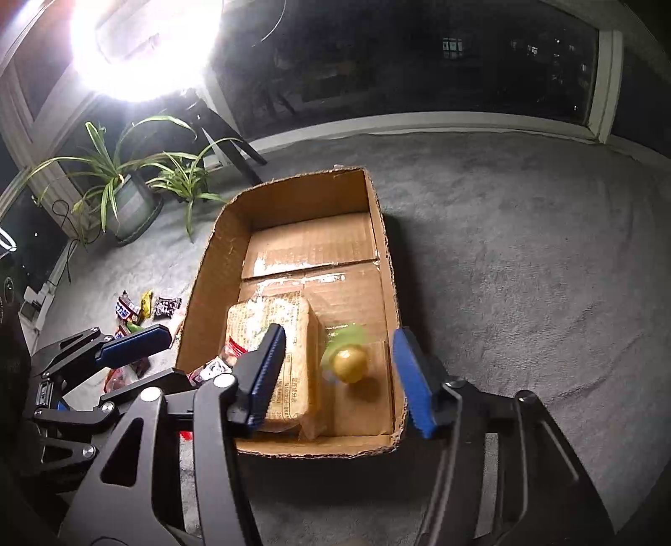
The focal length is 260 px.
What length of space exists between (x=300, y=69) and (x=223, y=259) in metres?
0.367

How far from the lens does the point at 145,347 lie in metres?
0.129

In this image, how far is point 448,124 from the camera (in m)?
0.406

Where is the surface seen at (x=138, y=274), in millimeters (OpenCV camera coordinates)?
(-343, 16, 351)

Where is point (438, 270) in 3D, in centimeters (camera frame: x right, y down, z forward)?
(10.1, 0.4, 24.3)

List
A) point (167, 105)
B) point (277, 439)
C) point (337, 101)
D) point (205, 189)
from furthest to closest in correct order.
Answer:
point (337, 101)
point (205, 189)
point (167, 105)
point (277, 439)

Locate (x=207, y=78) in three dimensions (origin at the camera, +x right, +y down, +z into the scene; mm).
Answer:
(-238, -345, 339)

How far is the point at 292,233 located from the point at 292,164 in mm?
181

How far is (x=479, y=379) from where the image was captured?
174 millimetres

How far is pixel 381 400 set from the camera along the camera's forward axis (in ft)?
0.587

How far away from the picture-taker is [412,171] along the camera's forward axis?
344mm

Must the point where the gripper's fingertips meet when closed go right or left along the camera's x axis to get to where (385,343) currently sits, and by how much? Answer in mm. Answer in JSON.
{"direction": "right", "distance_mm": 40}

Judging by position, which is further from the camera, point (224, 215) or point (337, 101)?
point (337, 101)

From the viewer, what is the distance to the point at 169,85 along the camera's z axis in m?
0.231

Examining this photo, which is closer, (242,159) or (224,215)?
(224,215)

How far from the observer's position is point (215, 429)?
54 millimetres

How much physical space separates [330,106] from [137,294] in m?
0.479

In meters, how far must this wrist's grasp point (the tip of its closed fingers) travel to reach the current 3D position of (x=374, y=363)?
0.087

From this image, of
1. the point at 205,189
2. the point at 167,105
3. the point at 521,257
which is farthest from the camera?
the point at 205,189

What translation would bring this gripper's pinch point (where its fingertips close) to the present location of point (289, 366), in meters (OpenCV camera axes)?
(-0.035, 0.037, 0.048)

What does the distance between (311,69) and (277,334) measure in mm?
462

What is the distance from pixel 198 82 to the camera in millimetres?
331

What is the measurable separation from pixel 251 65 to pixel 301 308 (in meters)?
0.447

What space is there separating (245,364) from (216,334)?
0.533ft

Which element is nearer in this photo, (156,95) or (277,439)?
(277,439)

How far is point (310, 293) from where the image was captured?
0.837 ft

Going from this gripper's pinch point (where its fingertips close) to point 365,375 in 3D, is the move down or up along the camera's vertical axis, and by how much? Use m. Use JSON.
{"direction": "down", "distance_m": 0.051}
